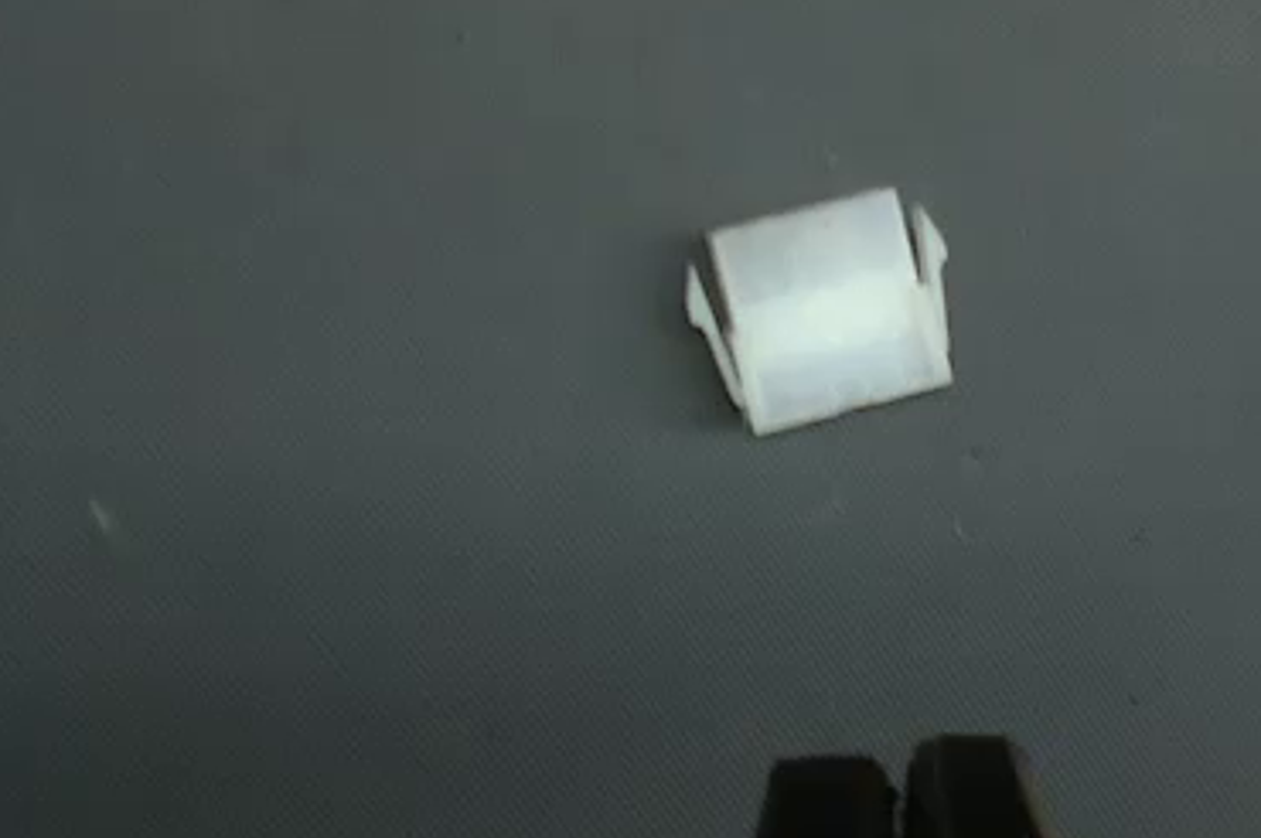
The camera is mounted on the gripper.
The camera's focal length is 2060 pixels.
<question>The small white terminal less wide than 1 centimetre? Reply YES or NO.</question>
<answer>NO.</answer>
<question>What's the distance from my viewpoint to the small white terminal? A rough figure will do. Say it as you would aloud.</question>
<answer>Twenty-four centimetres.</answer>
